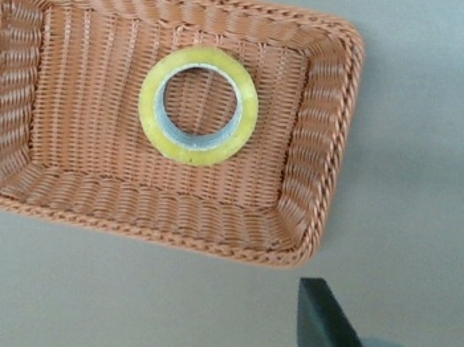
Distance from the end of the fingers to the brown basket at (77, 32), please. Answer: The distance from the fingertips to the brown basket at (77, 32) is 0.404 m.
